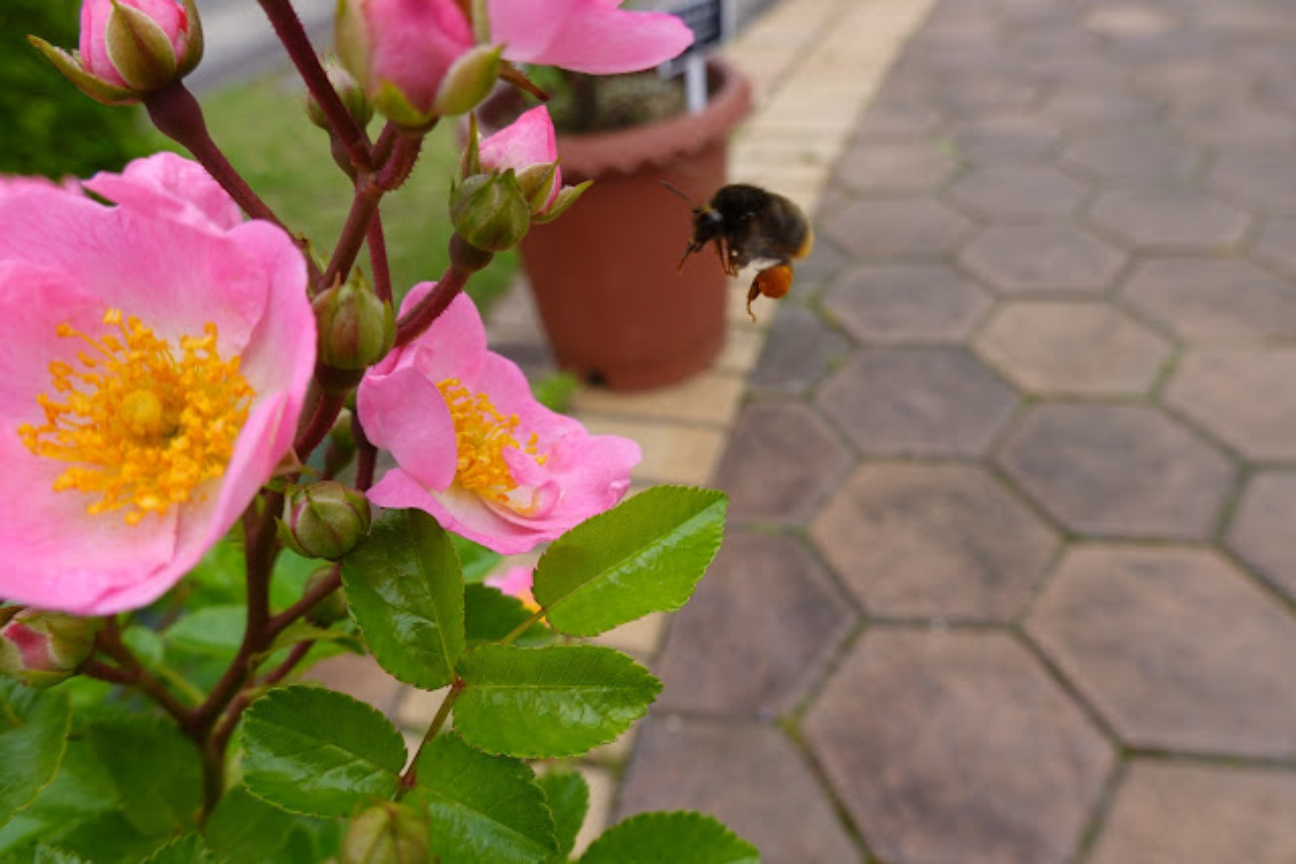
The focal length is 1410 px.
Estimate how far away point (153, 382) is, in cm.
25.1
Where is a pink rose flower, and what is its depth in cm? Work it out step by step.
Position in the image: (483, 441)
Edge pixels: (376, 366), (589, 516)
Span in the image = sqrt((589 - 376)^2 + (516 - 366)^2) = 261 px
Real span ≈ 4.8 cm
Distance = focal length * real span / span in the image = 1410 * 4.8 / 261 = 25.9 cm
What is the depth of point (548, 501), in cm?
26.0
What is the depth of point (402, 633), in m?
0.250
